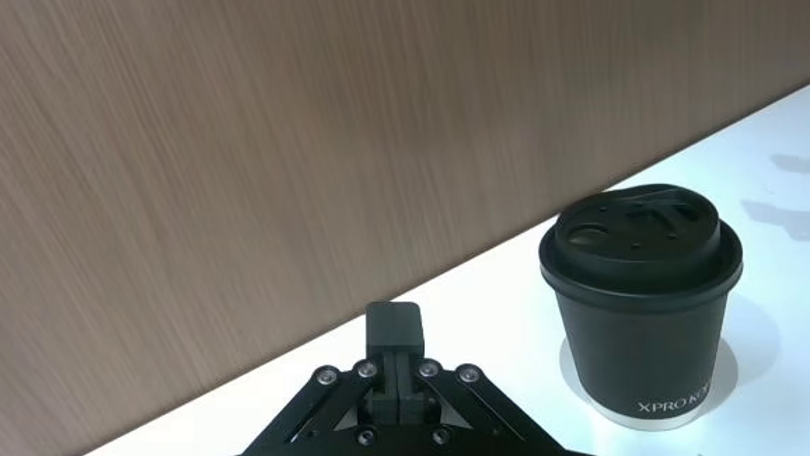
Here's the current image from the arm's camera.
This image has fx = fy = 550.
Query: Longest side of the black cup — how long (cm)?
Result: around 12.0 centimetres
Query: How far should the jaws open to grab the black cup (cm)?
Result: About 8.0 centimetres across.
